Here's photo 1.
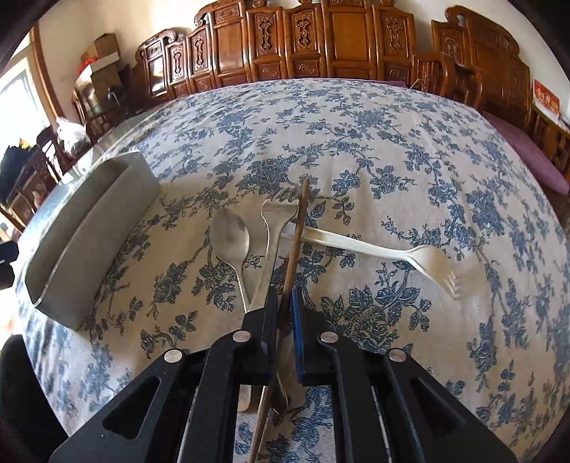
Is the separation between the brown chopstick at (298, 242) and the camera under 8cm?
no
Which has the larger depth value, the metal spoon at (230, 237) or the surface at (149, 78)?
surface at (149, 78)
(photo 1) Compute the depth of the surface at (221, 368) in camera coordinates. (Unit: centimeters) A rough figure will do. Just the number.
6
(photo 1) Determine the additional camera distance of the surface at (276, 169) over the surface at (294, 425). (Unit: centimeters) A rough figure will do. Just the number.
13
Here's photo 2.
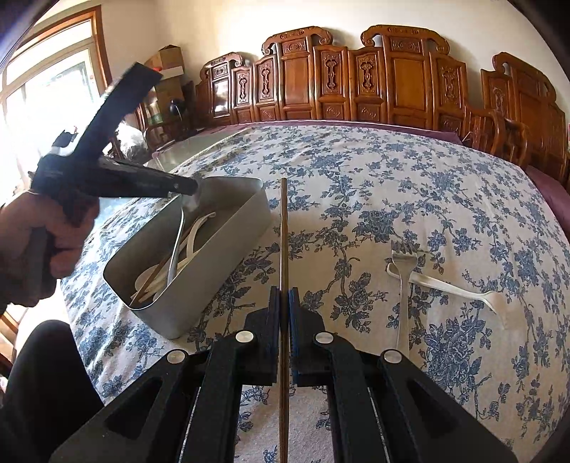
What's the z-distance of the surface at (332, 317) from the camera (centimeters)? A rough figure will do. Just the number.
17
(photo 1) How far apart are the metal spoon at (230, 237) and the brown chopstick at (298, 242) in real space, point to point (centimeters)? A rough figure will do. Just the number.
5
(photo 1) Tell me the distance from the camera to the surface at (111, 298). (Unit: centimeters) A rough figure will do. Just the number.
15
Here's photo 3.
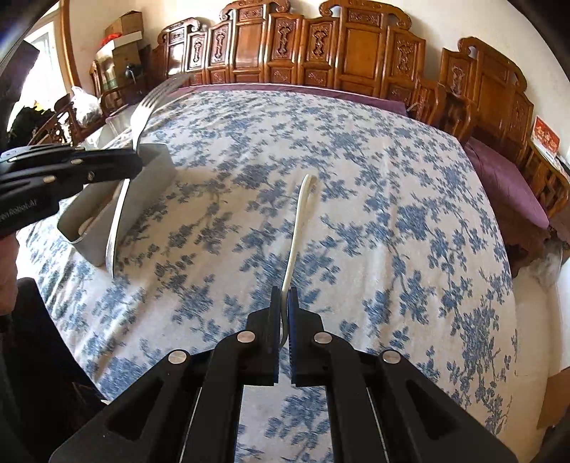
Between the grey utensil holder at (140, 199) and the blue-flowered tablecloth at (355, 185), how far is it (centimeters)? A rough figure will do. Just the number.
31
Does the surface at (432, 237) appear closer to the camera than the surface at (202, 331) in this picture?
no
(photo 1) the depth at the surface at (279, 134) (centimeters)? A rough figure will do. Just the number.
27
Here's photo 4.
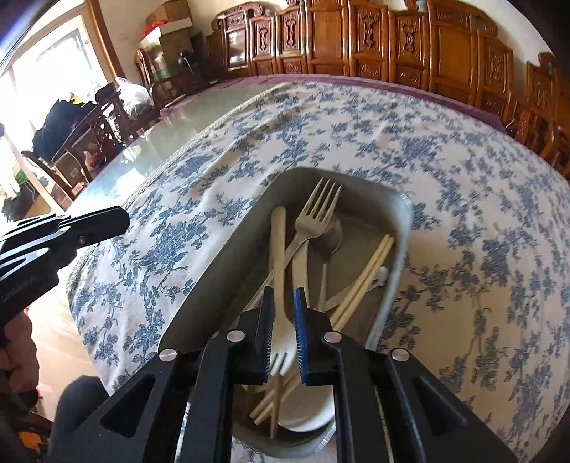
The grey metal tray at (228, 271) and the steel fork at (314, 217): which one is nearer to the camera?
grey metal tray
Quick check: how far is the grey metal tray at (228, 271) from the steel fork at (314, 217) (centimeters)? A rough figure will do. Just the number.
9
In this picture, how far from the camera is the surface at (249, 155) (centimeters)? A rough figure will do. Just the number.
33
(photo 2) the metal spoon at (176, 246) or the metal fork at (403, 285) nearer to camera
metal fork
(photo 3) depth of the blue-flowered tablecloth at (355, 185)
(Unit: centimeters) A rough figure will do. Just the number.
29
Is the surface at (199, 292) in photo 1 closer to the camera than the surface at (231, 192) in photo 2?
yes
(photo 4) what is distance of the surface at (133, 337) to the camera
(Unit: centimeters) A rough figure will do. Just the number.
18
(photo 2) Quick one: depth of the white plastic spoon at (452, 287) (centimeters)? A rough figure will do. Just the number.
15
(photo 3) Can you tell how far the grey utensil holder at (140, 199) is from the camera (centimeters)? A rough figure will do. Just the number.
26
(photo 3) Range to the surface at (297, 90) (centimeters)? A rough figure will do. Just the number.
96
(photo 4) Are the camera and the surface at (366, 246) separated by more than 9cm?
yes
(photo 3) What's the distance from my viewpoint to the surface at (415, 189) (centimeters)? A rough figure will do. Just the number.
29
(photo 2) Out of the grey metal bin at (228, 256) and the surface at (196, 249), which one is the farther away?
surface at (196, 249)
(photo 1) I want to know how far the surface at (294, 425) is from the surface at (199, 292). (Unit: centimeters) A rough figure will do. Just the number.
11
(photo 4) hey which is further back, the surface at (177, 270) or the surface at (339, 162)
surface at (339, 162)
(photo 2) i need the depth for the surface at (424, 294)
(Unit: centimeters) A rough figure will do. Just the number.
17
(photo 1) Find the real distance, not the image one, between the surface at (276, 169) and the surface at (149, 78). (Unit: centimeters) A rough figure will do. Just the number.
192
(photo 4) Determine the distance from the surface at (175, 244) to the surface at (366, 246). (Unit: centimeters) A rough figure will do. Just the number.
21
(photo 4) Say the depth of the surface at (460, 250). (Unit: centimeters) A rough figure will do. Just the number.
17
